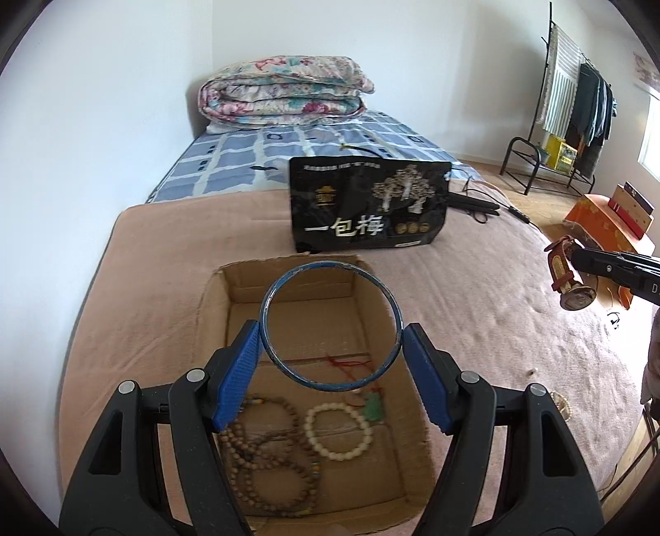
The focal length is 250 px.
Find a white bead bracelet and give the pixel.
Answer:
(338, 433)

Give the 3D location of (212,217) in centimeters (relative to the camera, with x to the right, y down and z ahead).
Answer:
(-21.5, -7.7, 42.4)

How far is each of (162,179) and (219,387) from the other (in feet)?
2.538

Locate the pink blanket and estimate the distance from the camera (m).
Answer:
[474, 297], 0.324 m

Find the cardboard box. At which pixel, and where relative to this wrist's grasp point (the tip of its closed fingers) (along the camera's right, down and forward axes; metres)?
(215,289), offset (-0.121, -0.004, 0.117)

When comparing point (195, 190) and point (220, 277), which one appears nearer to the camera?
point (220, 277)

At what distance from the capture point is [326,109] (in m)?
0.956

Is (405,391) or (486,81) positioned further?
(486,81)

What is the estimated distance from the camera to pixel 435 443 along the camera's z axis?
0.605 feet

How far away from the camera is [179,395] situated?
2.40 inches

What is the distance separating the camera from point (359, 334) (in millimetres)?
273

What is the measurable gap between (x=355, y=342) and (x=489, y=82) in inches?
85.10

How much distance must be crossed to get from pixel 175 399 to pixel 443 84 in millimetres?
1988

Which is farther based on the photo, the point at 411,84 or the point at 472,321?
the point at 411,84

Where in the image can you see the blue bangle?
(330,272)

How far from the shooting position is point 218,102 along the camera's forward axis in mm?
796

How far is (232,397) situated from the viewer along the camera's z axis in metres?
0.075

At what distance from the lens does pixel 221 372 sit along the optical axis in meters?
0.076

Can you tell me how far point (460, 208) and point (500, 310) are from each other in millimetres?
281

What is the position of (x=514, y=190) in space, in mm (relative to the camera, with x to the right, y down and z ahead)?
(1361, -520, 1483)

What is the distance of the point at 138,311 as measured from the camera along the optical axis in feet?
0.876
